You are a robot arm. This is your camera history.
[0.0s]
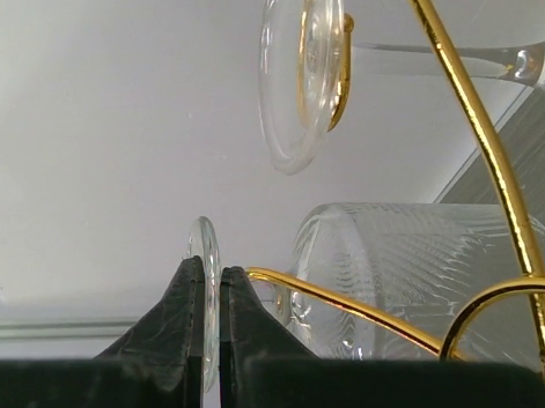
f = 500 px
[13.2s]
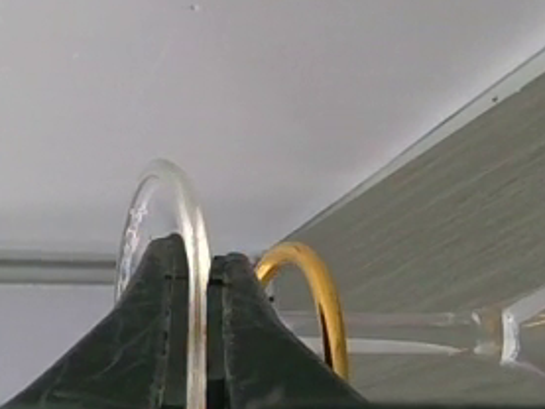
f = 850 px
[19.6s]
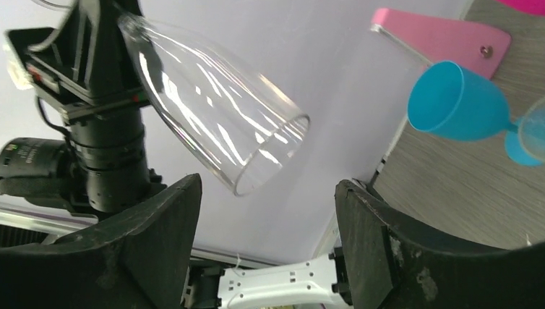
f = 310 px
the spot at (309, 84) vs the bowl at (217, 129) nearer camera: The bowl at (217, 129).
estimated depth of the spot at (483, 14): 20.8 inches.
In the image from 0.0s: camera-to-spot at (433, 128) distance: 22.9 inches.
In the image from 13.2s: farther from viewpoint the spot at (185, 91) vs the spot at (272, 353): The spot at (185, 91).
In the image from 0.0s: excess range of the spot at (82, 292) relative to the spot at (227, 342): 26.0 inches.
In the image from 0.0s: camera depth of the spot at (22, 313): 30.3 inches.
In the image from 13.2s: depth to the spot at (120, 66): 21.4 inches.
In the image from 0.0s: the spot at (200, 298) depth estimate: 4.4 inches.
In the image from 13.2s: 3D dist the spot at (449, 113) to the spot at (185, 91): 8.1 inches.
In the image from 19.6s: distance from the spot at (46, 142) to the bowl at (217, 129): 8.5 inches.
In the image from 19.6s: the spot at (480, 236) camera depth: 16.6 inches.
